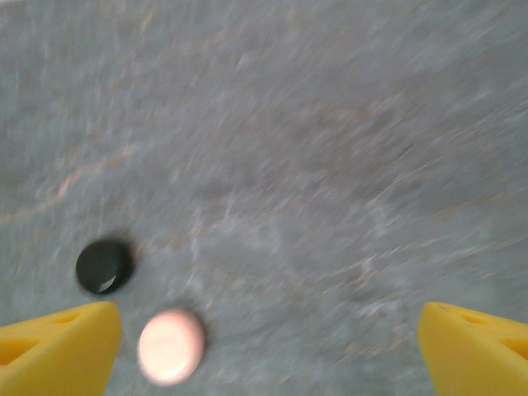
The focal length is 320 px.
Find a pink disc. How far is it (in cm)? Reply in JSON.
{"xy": [171, 338], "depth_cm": 23.0}
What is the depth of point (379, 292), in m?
0.222
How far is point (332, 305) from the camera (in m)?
0.228
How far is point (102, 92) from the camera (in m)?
0.344
